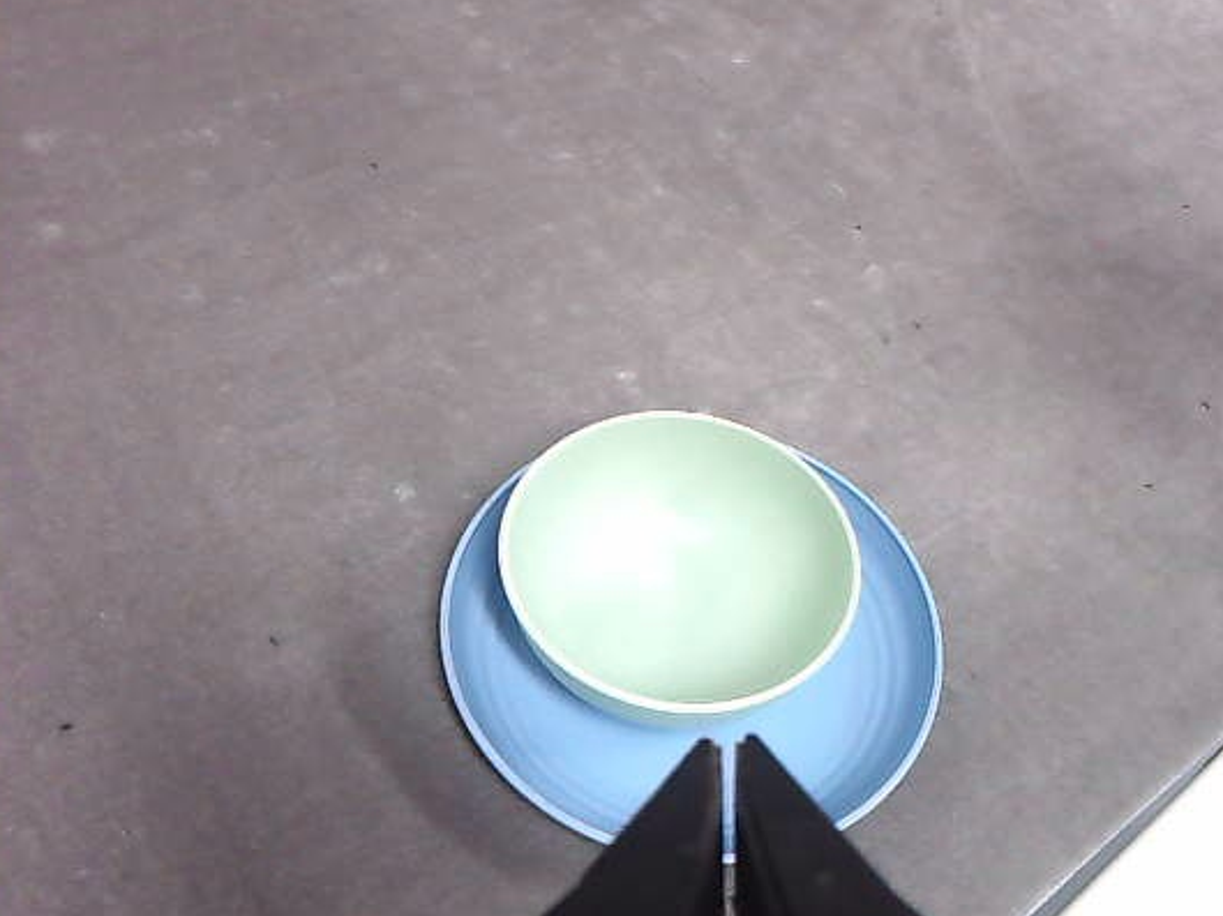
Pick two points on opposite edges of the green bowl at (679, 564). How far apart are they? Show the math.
True span ≈ 14.1 cm
Edge pixels: (507, 588), (854, 538)
Span in the image = √((854 − 507)² + (588 − 538)²) = 351 px
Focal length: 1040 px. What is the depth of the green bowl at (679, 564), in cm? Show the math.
Distance from the camera = focal length × true span / span in the image = 1040 × 14.1 / 351 = 41.8 cm
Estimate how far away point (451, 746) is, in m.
0.395
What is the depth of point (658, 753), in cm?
40.6
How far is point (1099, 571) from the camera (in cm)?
49.9
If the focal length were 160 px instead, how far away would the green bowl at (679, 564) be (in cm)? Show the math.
Distance from the camera = focal length × true span / span in the image = 160 × 14.1 / 351 = 6.4 cm
